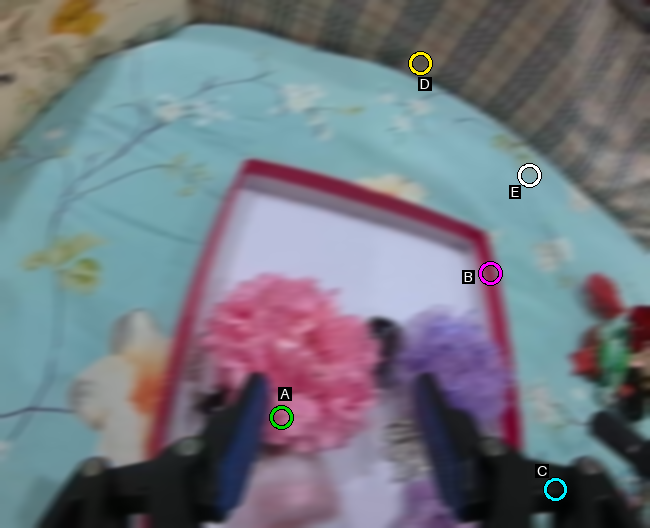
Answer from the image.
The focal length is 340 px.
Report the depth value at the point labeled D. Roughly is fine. Roughly 37 cm.
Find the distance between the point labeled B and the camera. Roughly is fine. Roughly 26 cm.
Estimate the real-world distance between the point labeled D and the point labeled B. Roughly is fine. Roughly 29 cm.
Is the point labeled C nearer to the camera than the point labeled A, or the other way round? The point labeled C.
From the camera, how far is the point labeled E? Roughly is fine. Roughly 36 cm.
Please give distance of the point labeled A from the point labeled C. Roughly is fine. Roughly 11 cm.
